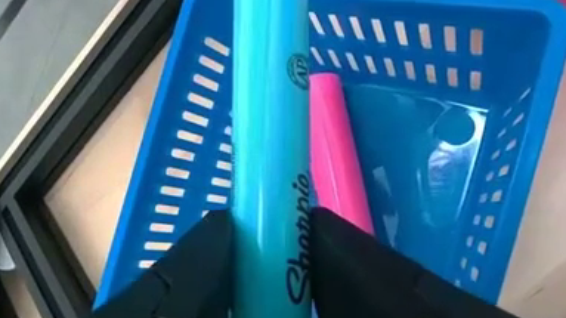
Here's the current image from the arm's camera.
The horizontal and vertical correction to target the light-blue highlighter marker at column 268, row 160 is 2 mm to the left and 21 mm up.
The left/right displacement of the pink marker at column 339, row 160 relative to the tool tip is 27 mm to the right.
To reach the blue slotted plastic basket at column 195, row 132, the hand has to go left.
